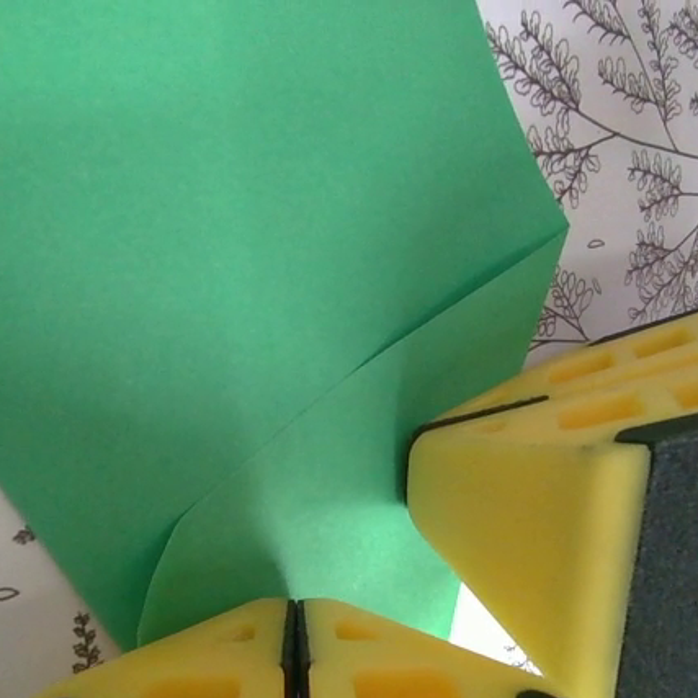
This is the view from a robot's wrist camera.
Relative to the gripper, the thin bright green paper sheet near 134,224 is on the left.
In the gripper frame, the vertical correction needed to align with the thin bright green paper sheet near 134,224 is 0.057 m up.
